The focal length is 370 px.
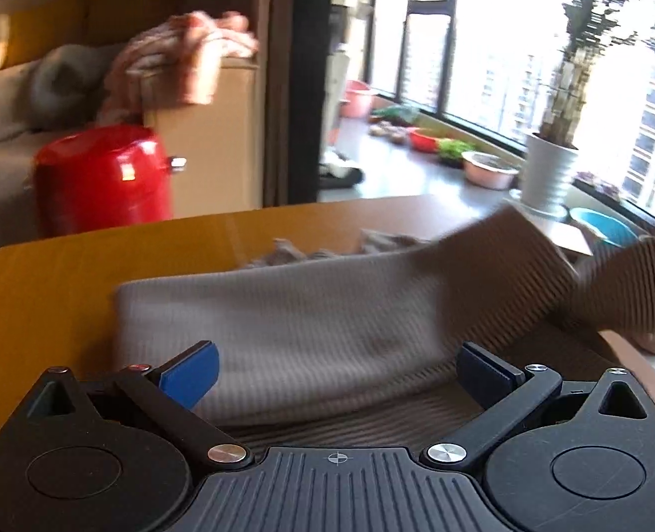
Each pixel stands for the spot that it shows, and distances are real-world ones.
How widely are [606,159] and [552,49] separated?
0.778m

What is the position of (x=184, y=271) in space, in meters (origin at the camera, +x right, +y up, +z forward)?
(-0.113, -0.005, 0.283)

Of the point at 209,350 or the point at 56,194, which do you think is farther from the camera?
the point at 56,194

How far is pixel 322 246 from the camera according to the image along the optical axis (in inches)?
12.94

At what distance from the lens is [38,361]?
0.186 m

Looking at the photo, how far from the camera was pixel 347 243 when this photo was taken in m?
0.336

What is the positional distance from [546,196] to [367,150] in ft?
4.101

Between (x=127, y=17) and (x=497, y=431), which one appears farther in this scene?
(x=127, y=17)

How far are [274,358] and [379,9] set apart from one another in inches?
159.98

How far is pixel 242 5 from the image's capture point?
86.3 centimetres

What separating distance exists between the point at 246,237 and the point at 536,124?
2.388 m

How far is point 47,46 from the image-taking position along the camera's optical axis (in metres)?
0.942

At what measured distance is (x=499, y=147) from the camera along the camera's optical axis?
221.6cm

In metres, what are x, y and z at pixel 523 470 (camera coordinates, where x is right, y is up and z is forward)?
(0.034, -0.036, 0.052)

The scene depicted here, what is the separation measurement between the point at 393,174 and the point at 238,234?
186.9cm

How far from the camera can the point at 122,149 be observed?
487 mm

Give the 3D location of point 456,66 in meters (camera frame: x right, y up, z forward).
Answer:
(1.008, 1.566, 2.513)

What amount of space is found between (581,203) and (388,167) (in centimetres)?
115.9

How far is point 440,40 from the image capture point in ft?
8.449

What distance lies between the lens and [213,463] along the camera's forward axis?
6.0cm

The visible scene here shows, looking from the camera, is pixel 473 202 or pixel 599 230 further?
pixel 473 202

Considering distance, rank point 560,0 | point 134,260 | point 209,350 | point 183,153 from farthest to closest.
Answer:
point 560,0 → point 183,153 → point 134,260 → point 209,350

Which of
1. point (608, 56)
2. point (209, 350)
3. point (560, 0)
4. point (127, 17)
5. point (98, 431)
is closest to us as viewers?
point (98, 431)
